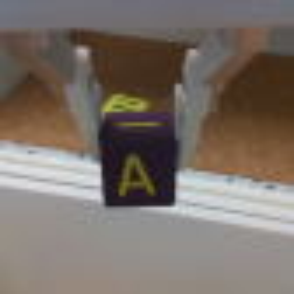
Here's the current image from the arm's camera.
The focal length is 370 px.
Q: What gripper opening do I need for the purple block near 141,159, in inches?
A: 1.6 inches
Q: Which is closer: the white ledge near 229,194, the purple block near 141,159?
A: the purple block
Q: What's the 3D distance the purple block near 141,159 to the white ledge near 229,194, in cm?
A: 12.9 centimetres
